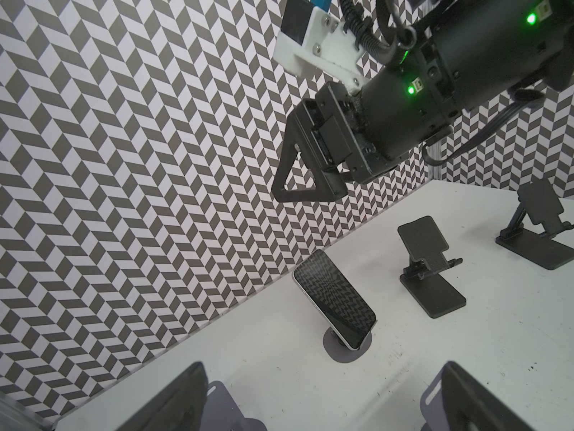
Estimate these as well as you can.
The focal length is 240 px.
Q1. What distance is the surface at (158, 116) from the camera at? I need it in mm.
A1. 464

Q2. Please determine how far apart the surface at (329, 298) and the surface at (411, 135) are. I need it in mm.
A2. 260

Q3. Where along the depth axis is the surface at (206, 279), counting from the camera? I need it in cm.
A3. 57.4

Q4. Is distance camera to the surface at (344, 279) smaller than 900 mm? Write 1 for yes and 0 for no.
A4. 1

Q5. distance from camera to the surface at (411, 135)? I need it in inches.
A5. 6.0

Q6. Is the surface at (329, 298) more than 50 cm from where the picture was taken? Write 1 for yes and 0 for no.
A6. 0

